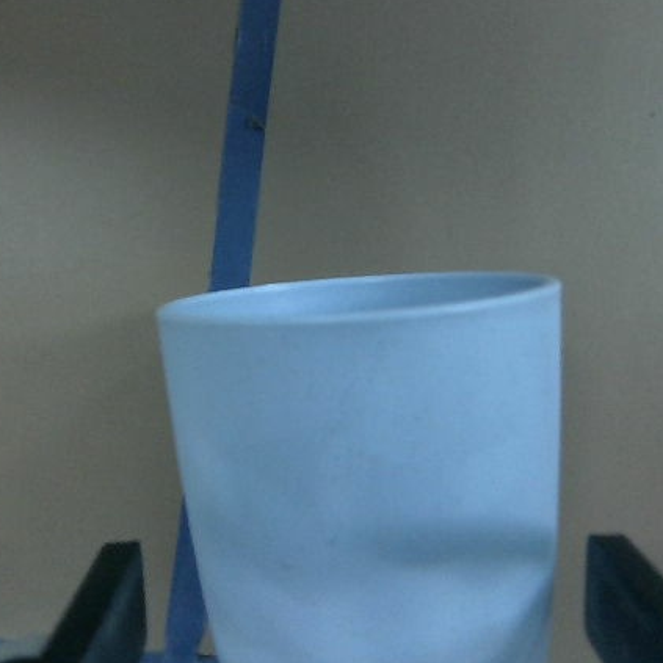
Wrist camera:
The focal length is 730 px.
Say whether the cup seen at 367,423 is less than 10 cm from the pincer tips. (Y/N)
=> Y
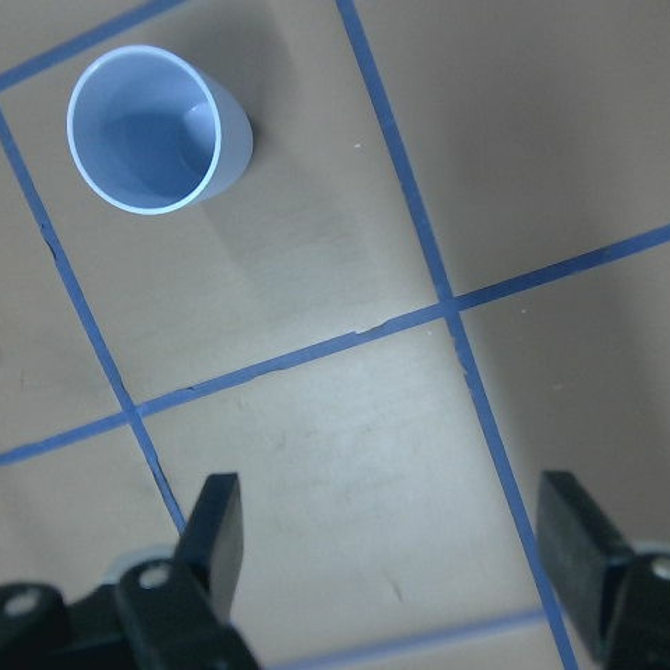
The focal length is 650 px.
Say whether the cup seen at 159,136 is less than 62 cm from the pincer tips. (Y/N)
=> Y
